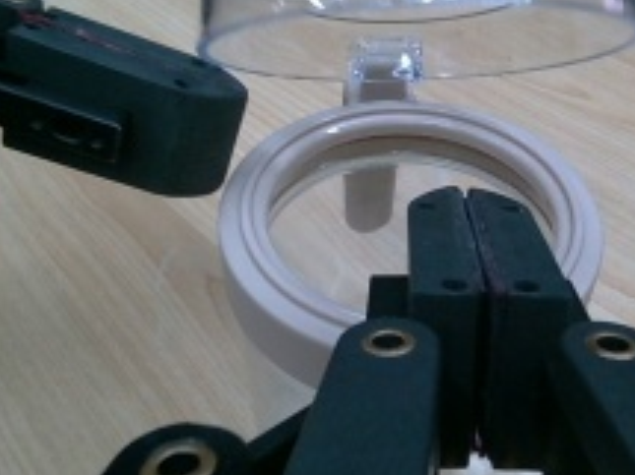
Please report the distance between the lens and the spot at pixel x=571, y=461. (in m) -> 0.067 m.
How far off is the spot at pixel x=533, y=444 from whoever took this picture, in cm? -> 7.5 cm.
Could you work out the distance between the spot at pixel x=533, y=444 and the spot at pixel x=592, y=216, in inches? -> 2.3 in.
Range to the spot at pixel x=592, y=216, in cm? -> 11.8 cm.
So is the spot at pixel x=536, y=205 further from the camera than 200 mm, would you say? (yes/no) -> No.
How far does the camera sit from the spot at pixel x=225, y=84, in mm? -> 122 mm.
